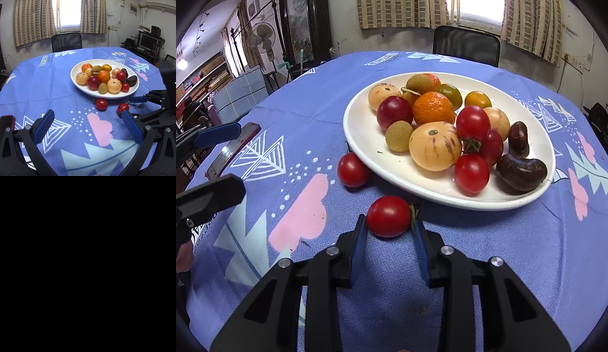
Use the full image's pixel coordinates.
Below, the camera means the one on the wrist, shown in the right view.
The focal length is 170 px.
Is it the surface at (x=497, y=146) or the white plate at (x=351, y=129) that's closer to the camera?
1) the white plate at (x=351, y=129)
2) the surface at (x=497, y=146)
2) the surface at (x=497, y=146)
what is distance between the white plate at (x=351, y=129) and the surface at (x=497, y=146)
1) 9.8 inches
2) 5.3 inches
2) 5.3 inches
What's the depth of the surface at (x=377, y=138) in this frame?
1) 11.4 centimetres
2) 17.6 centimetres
2) 17.6 centimetres
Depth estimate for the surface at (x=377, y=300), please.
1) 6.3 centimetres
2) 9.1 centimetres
2) 9.1 centimetres
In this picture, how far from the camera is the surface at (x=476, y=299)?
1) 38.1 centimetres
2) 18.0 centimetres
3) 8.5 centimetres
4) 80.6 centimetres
3) 8.5 centimetres
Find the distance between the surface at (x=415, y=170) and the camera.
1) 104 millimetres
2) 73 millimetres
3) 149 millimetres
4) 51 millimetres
3) 149 millimetres
